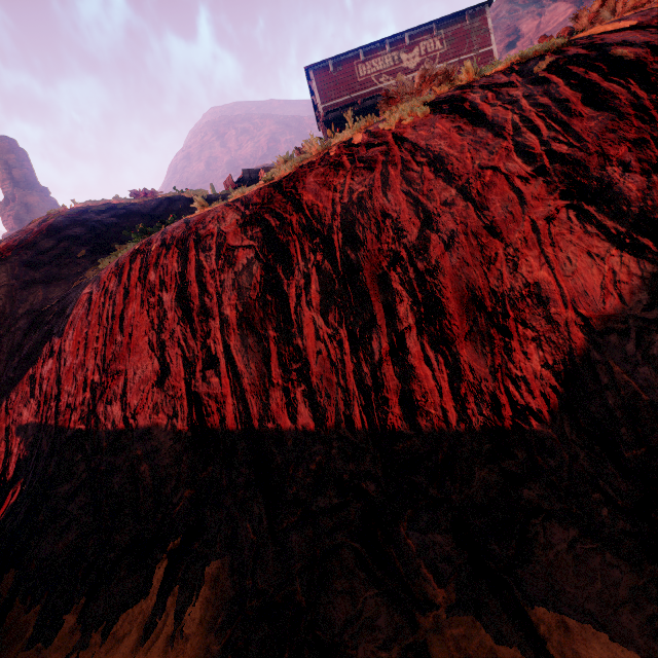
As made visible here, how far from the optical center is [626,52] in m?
3.86

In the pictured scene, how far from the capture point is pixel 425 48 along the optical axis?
717 inches

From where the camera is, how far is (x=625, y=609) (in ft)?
6.87

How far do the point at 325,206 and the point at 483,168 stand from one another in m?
1.83

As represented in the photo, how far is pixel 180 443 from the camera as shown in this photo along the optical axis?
162 inches

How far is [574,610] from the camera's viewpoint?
2172 millimetres

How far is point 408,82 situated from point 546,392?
5783 mm

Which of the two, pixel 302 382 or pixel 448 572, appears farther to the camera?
pixel 302 382

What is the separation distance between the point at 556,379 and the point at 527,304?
72cm

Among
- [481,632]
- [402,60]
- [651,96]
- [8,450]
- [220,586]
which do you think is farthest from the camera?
[402,60]

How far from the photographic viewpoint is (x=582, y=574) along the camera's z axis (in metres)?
2.30

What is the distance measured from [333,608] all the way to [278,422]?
177cm

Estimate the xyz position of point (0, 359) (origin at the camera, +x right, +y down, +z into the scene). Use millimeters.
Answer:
(-7512, 694, 7523)

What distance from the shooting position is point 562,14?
37469 millimetres

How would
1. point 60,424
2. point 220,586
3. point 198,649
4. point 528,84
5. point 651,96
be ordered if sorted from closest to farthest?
point 198,649
point 220,586
point 651,96
point 528,84
point 60,424

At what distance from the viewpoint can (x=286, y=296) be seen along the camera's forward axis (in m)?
4.01

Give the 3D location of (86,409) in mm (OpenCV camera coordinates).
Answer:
(-3660, 1220, 4973)

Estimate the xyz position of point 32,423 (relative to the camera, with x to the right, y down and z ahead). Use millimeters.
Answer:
(-5423, 1720, 6016)

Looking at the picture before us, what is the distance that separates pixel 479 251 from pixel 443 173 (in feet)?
3.60

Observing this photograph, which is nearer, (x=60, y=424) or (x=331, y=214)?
(x=331, y=214)

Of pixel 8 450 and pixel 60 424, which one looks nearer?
pixel 60 424

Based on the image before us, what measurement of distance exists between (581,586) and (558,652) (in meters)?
0.43

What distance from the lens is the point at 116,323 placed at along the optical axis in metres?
5.25
